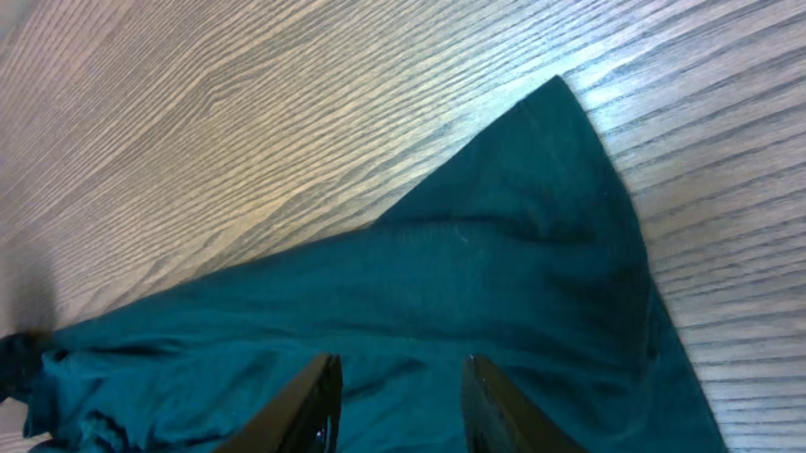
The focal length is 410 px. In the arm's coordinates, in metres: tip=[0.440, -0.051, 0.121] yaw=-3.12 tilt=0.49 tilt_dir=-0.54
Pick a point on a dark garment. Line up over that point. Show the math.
Dark garment: pixel (496, 269)
Going straight down, the gripper lands at: (500, 257)
Error right in the image ≈ -0.002 m
Error up in the image ≈ -0.007 m
Image right, in the arm's axes = (cos(yaw), sin(yaw)) = (cos(-3.12), sin(-3.12)) = (-1.000, -0.022)
Image up, in the arm's axes = (-sin(yaw), cos(yaw)) = (0.022, -1.000)
Move = error right × image right + error up × image up = -0.002 × (-1.000, -0.022) + (-0.007) × (0.022, -1.000) = (0.002, 0.007) m
Goal = tip + move = (0.440, -0.051) + (0.002, 0.007) = (0.442, -0.044) m
Distance to move = √(0.002² + 0.007²) = 0.007 m
Already lined up (within 0.02 m)? 0.007 < 0.02, so yes
